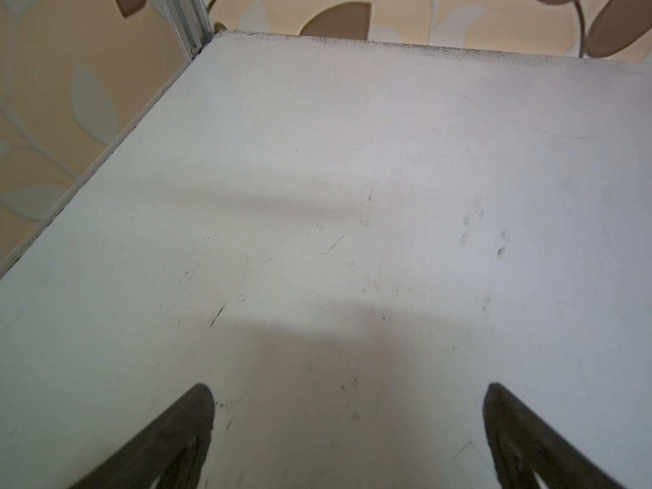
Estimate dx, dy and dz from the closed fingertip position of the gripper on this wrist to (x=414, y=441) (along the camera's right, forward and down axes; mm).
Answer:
(34, 31, 36)

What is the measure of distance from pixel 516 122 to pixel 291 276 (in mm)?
245

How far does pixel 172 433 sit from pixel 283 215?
5.58 inches

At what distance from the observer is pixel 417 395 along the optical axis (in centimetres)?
13.4

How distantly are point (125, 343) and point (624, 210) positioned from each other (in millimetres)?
340

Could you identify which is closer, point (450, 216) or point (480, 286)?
point (480, 286)

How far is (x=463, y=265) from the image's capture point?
16.9 cm

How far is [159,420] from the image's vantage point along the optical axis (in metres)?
0.078

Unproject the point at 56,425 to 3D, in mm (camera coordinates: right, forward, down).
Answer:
(-129, 144, 82)

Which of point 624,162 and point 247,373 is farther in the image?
point 624,162

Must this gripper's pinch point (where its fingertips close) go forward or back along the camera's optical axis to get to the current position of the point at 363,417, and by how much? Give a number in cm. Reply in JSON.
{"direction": "forward", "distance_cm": 3.8}

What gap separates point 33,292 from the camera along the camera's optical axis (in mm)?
185

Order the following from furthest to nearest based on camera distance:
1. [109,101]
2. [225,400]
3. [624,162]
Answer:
[109,101] > [624,162] > [225,400]

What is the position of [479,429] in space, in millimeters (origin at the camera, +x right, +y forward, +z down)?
(73, 124, 83)

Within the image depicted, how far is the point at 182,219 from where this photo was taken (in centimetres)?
20.7

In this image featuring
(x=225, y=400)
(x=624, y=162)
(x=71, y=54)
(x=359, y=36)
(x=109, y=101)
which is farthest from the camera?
(x=359, y=36)

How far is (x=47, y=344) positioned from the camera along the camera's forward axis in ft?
0.545

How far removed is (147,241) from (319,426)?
16.0 cm

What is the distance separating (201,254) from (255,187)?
62mm

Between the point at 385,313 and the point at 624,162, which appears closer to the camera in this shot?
the point at 385,313

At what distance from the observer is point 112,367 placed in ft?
0.513

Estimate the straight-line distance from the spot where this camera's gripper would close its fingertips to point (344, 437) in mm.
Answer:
49

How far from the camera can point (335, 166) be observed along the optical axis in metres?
0.225

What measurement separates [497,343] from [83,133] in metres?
0.404

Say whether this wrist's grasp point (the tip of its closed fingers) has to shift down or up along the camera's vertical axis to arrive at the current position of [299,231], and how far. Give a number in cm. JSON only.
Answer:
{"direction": "up", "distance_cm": 5.9}

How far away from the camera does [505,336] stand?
5.68 inches

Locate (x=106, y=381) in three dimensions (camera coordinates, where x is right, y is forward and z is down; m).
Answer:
(-0.113, 0.153, 0.067)
